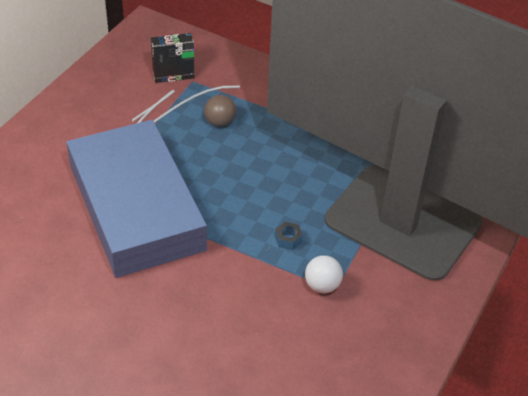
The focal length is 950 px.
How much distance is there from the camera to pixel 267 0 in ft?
11.574

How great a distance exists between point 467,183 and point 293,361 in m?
0.368

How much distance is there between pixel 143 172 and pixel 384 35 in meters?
0.452

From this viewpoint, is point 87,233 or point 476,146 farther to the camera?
point 87,233

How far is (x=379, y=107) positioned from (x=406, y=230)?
215 mm

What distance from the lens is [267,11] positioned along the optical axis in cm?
351.9

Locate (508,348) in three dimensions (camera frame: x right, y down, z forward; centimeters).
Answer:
(65.1, 40.0, 252.9)

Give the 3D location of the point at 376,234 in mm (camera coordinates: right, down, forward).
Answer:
(180, 59, 1520)

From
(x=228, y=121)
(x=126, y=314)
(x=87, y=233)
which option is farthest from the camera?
(x=228, y=121)

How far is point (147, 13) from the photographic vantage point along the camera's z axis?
6.286ft

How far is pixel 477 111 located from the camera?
51.92 inches

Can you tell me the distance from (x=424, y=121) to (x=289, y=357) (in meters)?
0.389

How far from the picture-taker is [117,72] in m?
1.788

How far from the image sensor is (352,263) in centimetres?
149.1

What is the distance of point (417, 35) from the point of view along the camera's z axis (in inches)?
51.13

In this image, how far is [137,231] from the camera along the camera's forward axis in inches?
56.65

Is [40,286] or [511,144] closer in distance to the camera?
[511,144]
